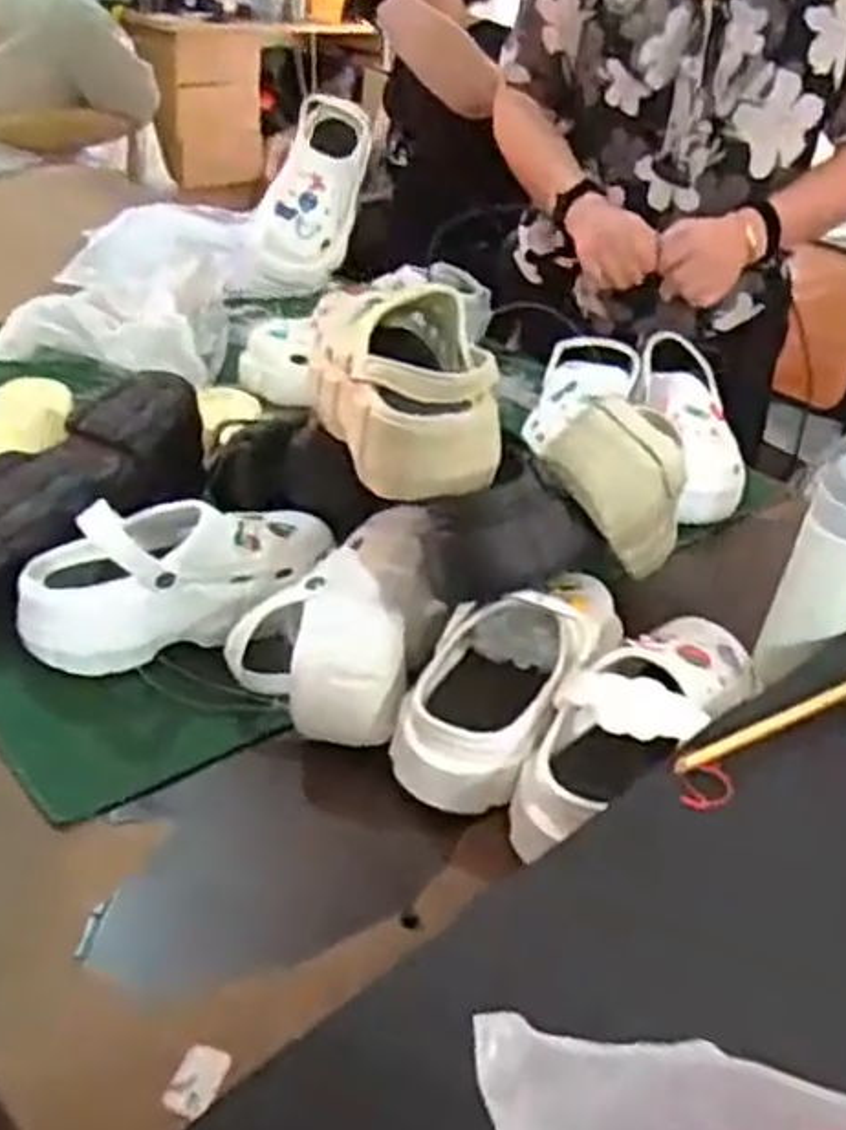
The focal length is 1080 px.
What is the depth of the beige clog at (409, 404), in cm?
84.7
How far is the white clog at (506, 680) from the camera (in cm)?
81.5
